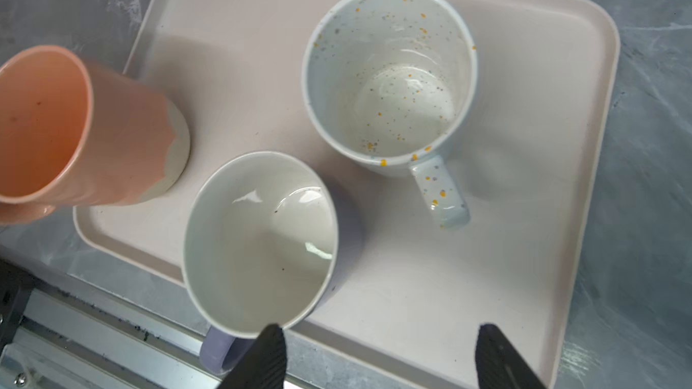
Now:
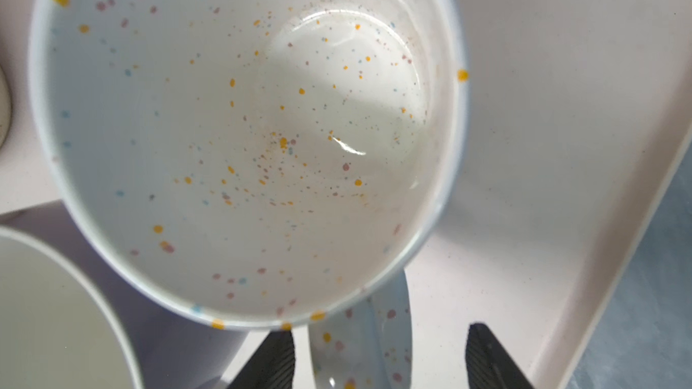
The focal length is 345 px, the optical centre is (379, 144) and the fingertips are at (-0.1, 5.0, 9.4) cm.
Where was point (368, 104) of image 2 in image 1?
[420, 116]
